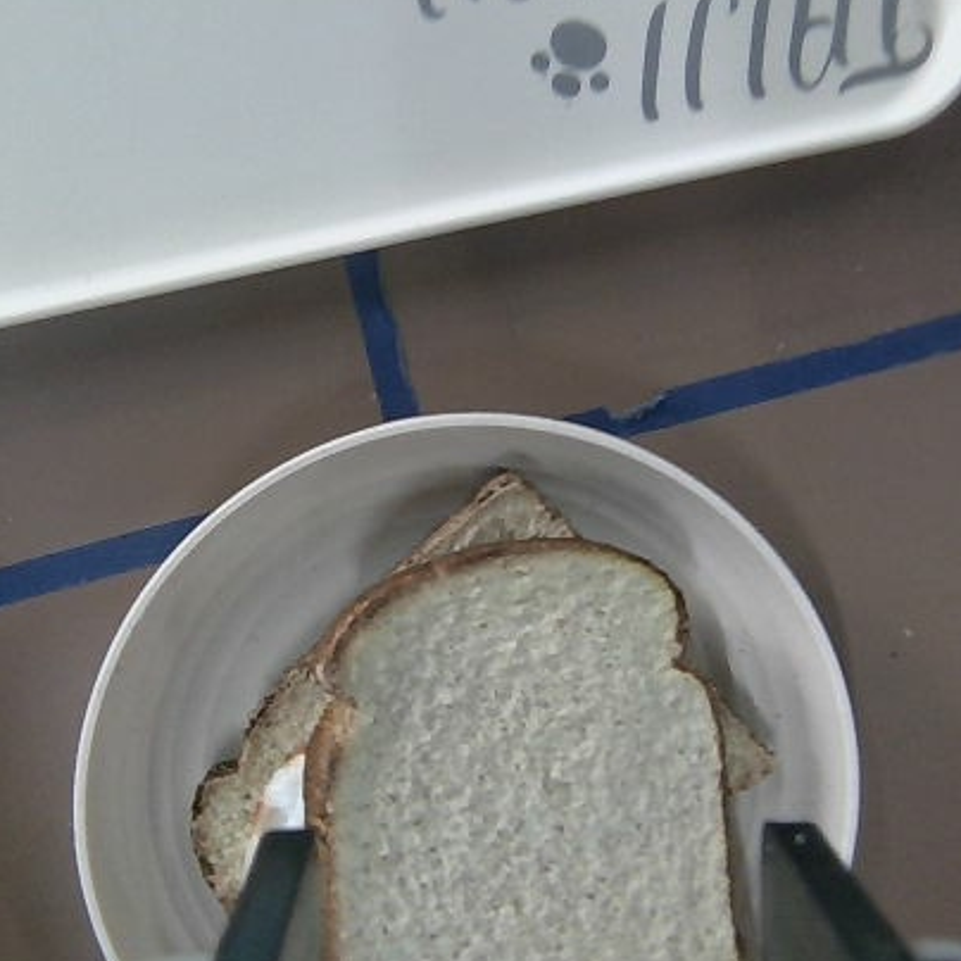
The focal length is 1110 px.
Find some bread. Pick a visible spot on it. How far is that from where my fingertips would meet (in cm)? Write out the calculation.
Where the fingertips would meet: at (535, 879), depth ≈ 16.0 cm
Bread: at (514, 764), depth ≈ 26.4 cm
Ahead = object depth − fingertip depth = 26.4 − 16.0 = 10.4 cm
Right of the fingertips ≈ 0.3 cm
Down from the fingertips ≈ 1.0 cm
Total distance = √(ahead² + right² + down²) = √(10.4² + 0.3² + 1.0²) = 10.5 cm
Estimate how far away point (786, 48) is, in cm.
29.4
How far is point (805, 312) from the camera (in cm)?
30.1
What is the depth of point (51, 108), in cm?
28.4
